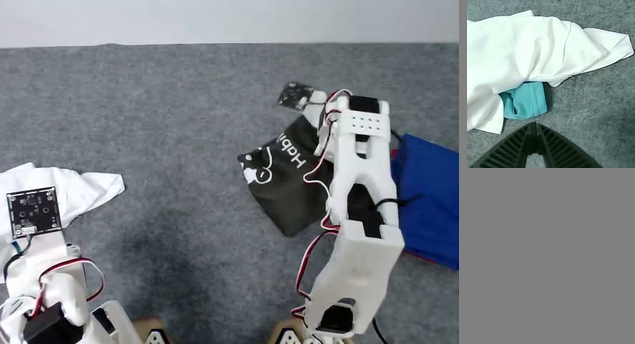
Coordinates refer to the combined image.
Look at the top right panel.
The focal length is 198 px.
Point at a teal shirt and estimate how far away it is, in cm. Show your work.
Location: (524, 100)
Opposite edges: (520, 85), (527, 119)
Span in the image = sqrt((527 - 520)^2 + (119 - 85)^2) = 35 px
Actual span: about 4.4 cm
Depth = focal length * actual span / span in the image = 198 * 4.4 / 35 = 24.9 cm
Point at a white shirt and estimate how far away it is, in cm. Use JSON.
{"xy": [488, 63], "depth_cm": 24.4}
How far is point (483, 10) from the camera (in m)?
0.342
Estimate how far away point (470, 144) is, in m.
0.273
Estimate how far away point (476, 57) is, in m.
0.247
